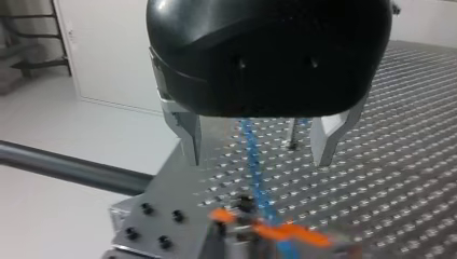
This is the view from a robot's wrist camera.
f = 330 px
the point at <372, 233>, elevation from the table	0.0 centimetres
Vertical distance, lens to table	23.7 centimetres
